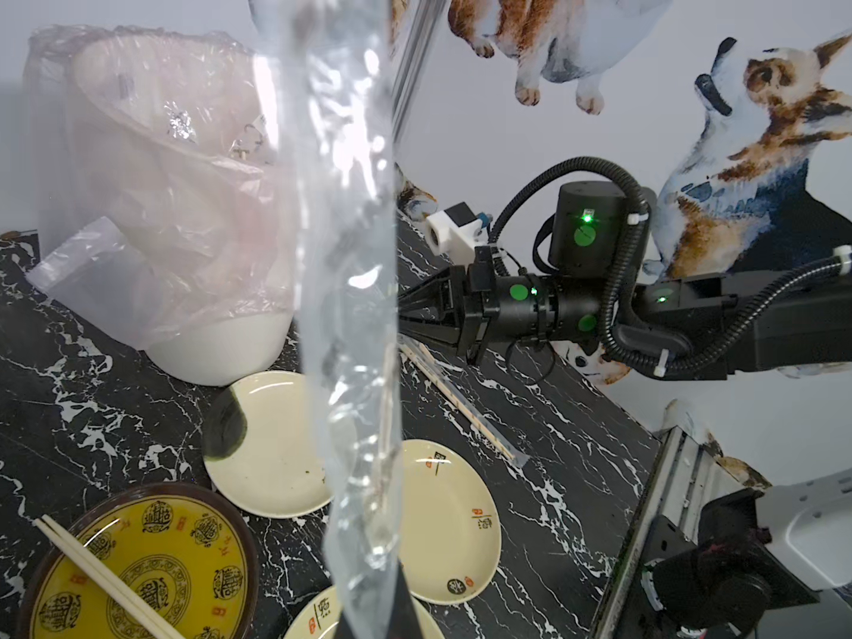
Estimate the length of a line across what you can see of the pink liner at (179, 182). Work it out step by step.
Real size ≈ 16.3 cm
Edge pixels: (35, 191), (277, 176)
Apparent size = √((277 − 35)² + (191 − 176)²) = 242 px
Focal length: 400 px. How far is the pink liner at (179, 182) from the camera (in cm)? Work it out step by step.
Distance from the camera = focal length × real size / apparent size = 400 × 16.3 / 242 = 26.9 cm
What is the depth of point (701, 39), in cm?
49.6
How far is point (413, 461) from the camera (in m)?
0.44
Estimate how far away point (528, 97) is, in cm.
64.6
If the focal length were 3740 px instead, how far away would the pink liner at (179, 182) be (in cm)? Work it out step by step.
Distance from the camera = focal length × real size / apparent size = 3740 × 16.3 / 242 = 251.9 cm
